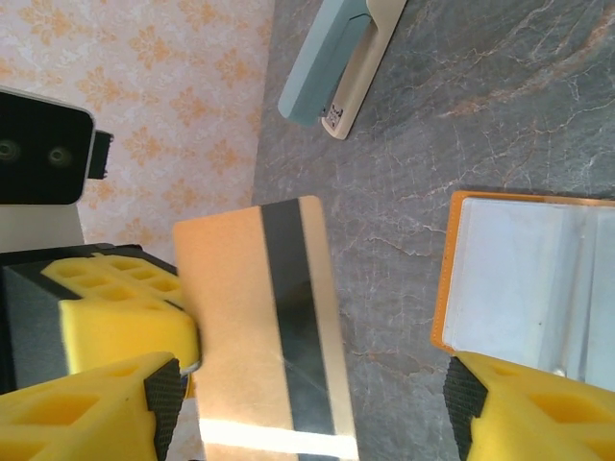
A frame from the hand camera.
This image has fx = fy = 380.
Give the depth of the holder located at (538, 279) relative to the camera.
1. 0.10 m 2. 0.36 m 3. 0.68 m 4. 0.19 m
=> 4.
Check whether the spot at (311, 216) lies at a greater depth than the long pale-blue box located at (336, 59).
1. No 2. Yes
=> 1.
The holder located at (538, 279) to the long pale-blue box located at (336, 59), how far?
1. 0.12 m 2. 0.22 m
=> 2.
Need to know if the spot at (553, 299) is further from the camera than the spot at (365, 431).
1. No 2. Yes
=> 1.
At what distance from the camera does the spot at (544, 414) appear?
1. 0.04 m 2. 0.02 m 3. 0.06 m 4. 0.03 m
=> 3.
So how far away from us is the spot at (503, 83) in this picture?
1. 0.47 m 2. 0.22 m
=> 2.
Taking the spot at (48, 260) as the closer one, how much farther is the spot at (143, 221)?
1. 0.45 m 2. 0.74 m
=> 1.
